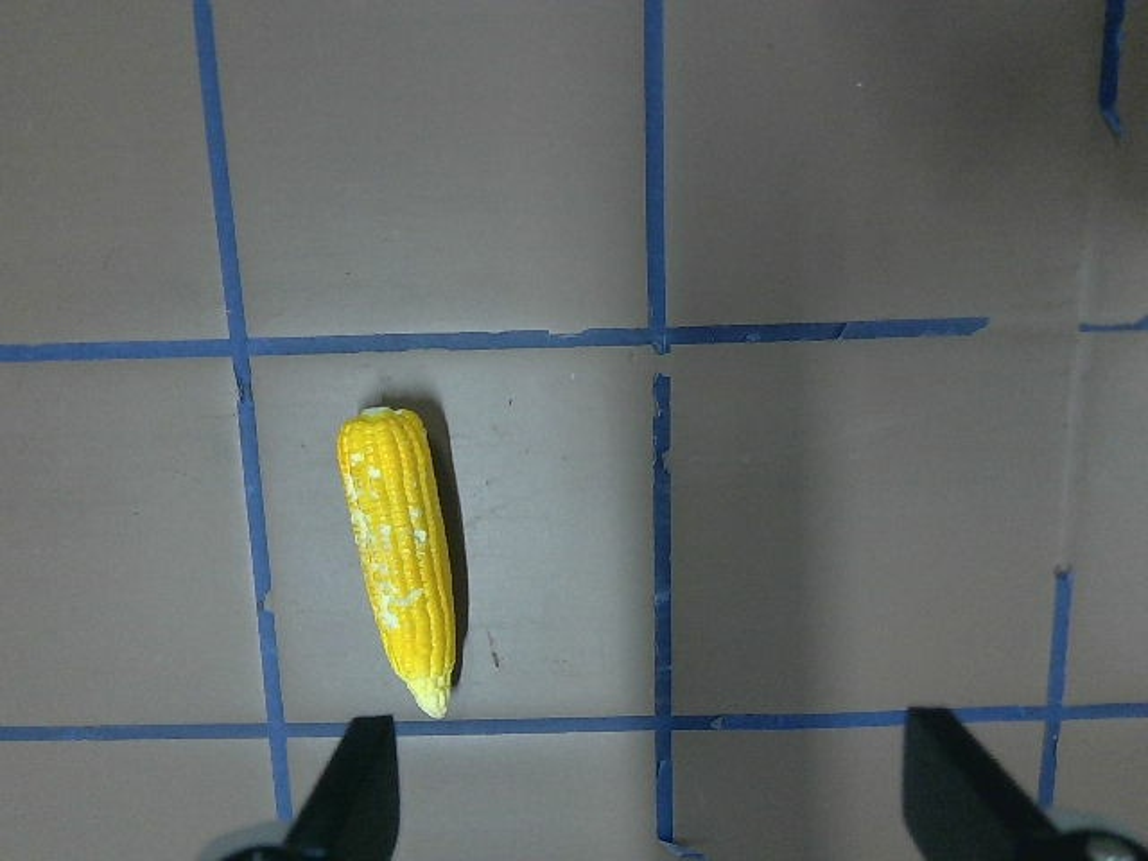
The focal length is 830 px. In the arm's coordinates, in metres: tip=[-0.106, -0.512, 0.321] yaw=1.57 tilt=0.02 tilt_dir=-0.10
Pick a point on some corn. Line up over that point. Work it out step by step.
Corn: pixel (384, 452)
Going straight down, the gripper lands at: (605, 457)
Gap right in the image ≈ -0.116 m
Gap up in the image ≈ 0.012 m
Image right, in the arm's axes = (cos(yaw), sin(yaw)) = (cos(1.57), sin(1.57)) = (0.001, 1.000)
Image up, in the arm's axes = (-sin(yaw), cos(yaw)) = (-1.000, 0.001)
Move = gap right × image right + gap up × image up = -0.116 × (0.001, 1.000) + 0.012 × (-1.000, 0.001) = (-0.012, -0.116) m
Target = tip + move = (-0.106, -0.512) + (-0.012, -0.116) = (-0.118, -0.628) m
Length of the move = √((-0.012)² + (-0.116)²) = 0.117 m
Lined up before the move (within 0.02 m)? 0.117 ≥ 0.02, so no
